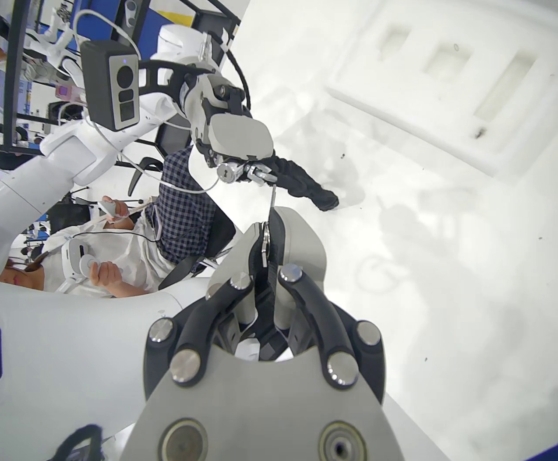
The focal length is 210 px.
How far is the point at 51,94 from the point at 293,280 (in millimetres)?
3858

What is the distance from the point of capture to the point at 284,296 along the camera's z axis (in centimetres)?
8.0

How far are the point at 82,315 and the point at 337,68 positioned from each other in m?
0.57

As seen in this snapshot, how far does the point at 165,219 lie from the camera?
0.74 metres

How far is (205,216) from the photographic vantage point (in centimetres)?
78.4

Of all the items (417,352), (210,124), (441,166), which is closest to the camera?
(210,124)

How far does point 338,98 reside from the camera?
376mm

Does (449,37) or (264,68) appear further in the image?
(264,68)

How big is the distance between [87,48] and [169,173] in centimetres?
57.6

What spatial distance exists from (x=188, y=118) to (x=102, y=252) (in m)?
0.72

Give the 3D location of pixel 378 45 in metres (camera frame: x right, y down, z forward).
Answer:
(0.164, -0.304, 0.317)

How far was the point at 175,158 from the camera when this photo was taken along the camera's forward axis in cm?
66.4

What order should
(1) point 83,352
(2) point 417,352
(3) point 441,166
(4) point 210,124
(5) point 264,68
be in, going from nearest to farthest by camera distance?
(4) point 210,124
(1) point 83,352
(3) point 441,166
(2) point 417,352
(5) point 264,68

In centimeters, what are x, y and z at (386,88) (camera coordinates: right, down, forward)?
(17.2, -22.6, 31.7)

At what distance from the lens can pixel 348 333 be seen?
0.240ft

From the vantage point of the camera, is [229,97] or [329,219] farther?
[329,219]

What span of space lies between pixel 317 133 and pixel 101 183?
3.50 metres

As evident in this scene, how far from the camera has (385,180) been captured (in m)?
0.36

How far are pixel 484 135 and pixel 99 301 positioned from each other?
2.037ft

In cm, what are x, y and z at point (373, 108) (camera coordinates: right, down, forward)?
(15.3, -19.9, 32.7)

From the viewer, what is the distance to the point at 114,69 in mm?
146

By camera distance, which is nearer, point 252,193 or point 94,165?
point 94,165

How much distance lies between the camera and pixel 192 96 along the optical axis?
219mm
